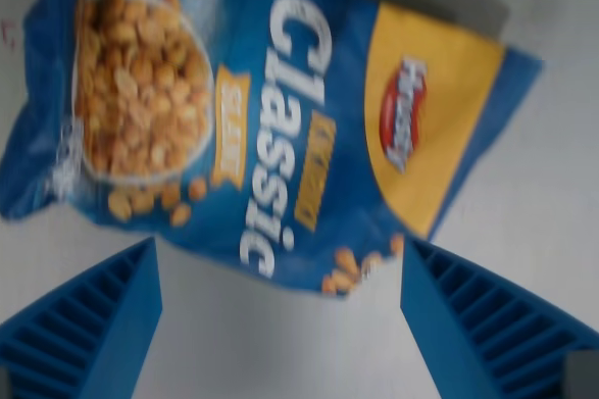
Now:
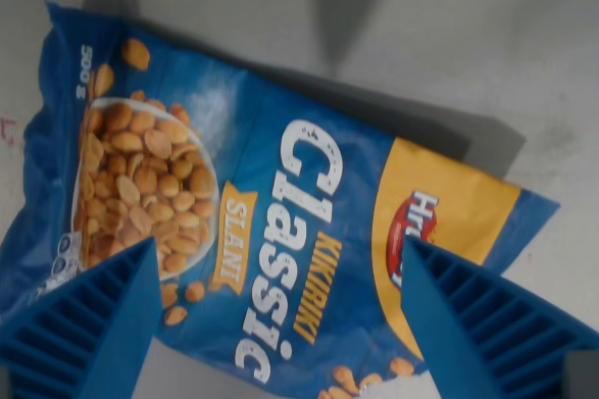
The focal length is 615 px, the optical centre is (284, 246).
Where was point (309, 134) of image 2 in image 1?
[297, 8]
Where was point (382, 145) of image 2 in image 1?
[368, 12]
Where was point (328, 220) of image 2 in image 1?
[321, 100]
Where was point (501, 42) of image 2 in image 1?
out of view
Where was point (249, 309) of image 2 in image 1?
[250, 200]
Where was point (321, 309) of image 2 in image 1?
[320, 193]
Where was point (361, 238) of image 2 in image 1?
[354, 115]
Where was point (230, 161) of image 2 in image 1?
[221, 44]
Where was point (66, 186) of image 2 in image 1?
[65, 67]
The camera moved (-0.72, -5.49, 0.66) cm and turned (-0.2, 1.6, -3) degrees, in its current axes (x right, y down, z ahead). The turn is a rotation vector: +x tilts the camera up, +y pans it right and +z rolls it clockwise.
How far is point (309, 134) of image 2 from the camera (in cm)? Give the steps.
In image 1: (297, 8)
Lens distortion: small
Corrected for the turn = (297, 8) rotated by (0.2, -1.6, 3) degrees = (292, 6)
Parallax in y = 6 − 134 = -128 px
Pixels from centre = 6 − 246 = -240 px
Depth = (focal length × move down − pixels from centre × move ahead) ÷ parallax = (615 × (-5.49) − (-240) × 0.66) ÷ (-128) = (-3376.35 − (-158.4)) ÷ (-128) = -3217.95 ÷ (-128) = 25.1 cm
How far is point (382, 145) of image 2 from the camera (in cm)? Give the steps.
In image 1: (368, 12)
Lens distortion: small
Corrected for the turn = (368, 12) rotated by (0.2, -1.6, 3) degrees = (363, 15)
Parallax in y = 15 − 145 = -130 px
Pixels from centre = 15 − 246 = -231 px
Depth = (focal length × move down − pixels from centre × move ahead) ÷ parallax = (615 × (-5.49) − (-231) × 0.66) ÷ (-130) = (-3376.35 − (-152.46)) ÷ (-130) = -3223.89 ÷ (-130) = 24.8 cm
